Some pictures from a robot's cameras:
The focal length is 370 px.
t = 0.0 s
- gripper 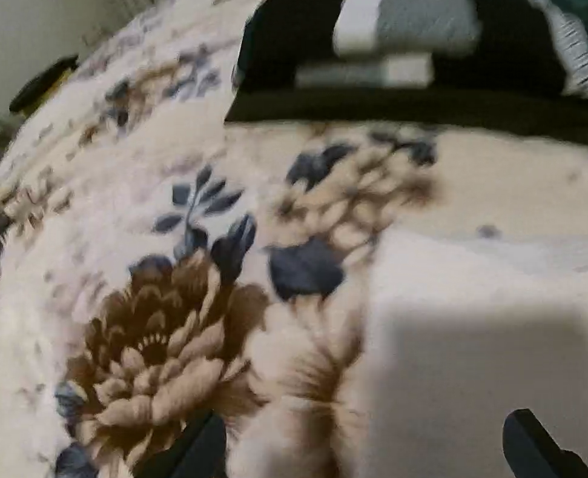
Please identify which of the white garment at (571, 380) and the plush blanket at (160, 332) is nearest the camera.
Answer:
the white garment
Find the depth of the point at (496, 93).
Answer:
about 8.0 inches
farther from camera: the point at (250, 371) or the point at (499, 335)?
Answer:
the point at (250, 371)
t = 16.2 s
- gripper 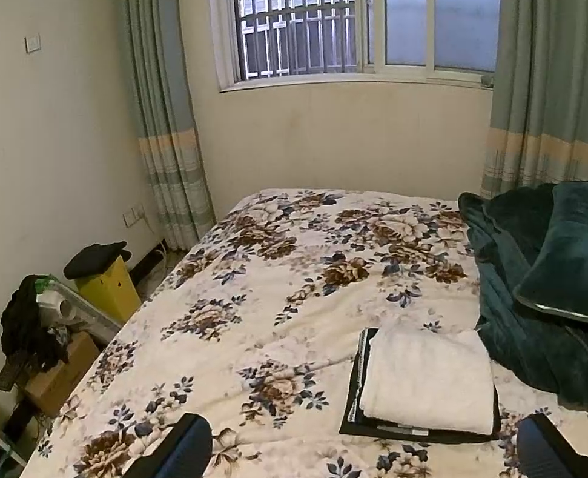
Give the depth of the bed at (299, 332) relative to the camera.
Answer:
about 34.3 inches
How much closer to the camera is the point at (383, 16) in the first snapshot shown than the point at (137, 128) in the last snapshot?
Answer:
62.8 inches
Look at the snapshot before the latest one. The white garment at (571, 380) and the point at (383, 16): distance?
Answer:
about 9.9 inches
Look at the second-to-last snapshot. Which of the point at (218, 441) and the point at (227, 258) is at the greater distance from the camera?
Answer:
the point at (227, 258)
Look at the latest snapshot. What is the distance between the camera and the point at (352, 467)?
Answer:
about 22.1 inches
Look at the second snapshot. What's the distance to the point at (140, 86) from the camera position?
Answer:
about 66.5 inches
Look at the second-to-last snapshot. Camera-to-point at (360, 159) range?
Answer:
about 9.4 inches
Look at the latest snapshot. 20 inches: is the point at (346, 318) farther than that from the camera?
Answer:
yes
